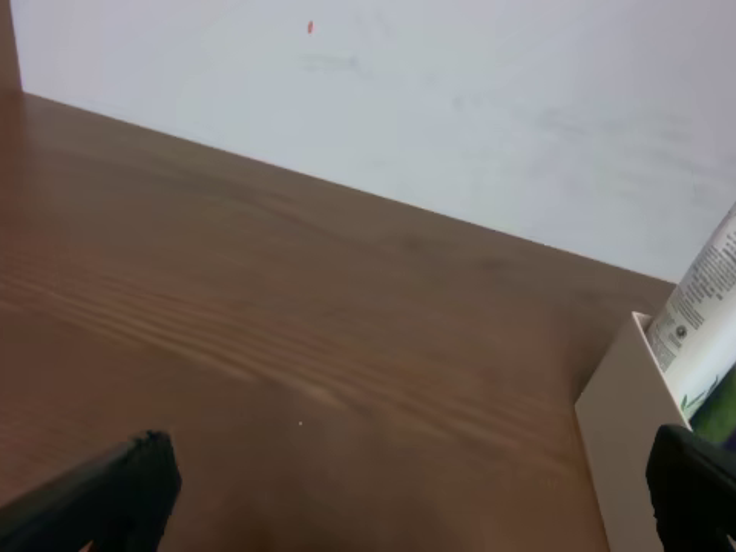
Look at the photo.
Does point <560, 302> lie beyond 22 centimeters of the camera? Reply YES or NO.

YES

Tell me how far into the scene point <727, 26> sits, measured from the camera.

45.1 centimeters

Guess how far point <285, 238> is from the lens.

48.5 centimeters

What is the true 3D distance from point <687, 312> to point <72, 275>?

41.3 centimeters

